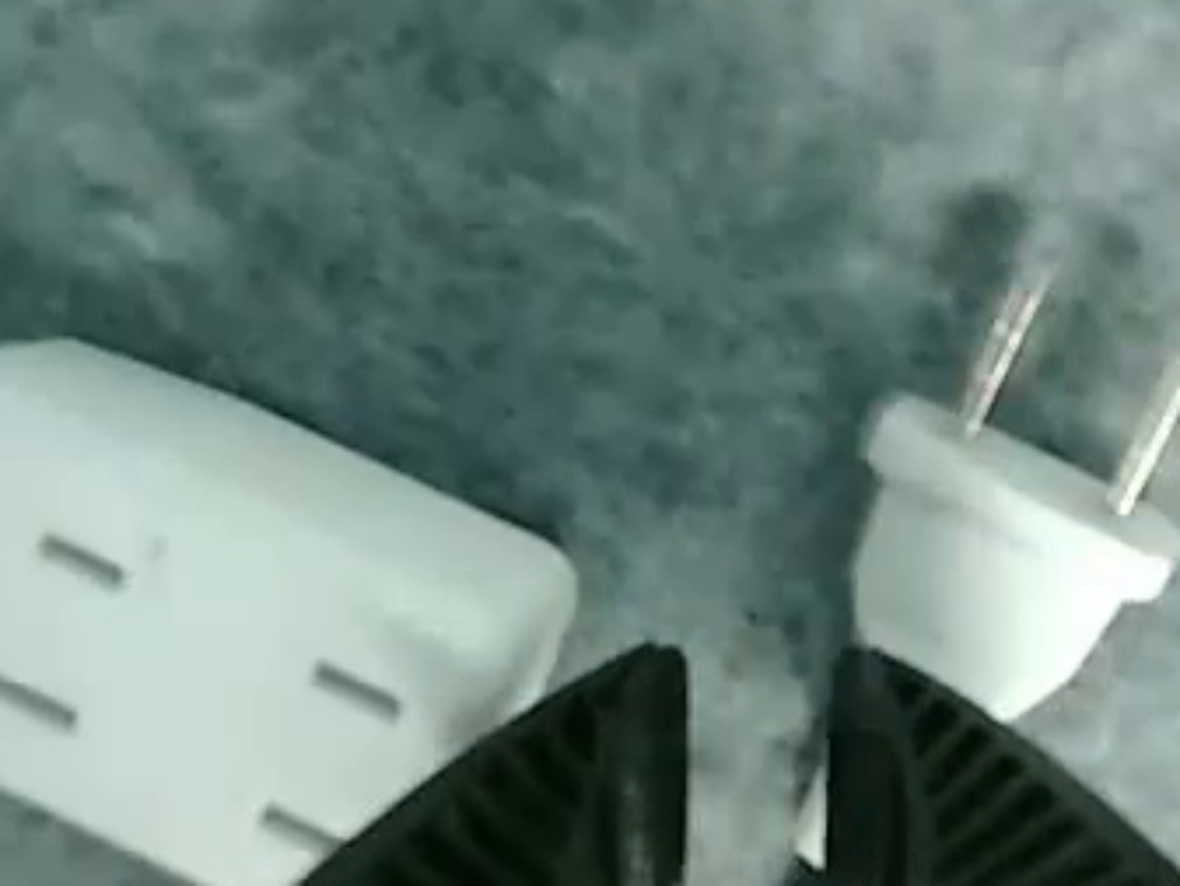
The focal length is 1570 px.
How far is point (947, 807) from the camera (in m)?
0.104
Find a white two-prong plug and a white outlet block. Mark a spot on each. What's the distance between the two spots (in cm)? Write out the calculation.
White two-prong plug: pixel (1013, 544), depth ≈ 11.5 cm
White outlet block: pixel (194, 611), depth ≈ 11.1 cm
Gap in the image plane ≈ 5.8 cm
Depth gap = 11.5 − 11.1 = 0.4 cm
Distance = √(gap in the image plane² + depth gap²) = √(5.8² + 0.4²) = 5.8 cm
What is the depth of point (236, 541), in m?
0.110
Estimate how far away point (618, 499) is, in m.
0.123
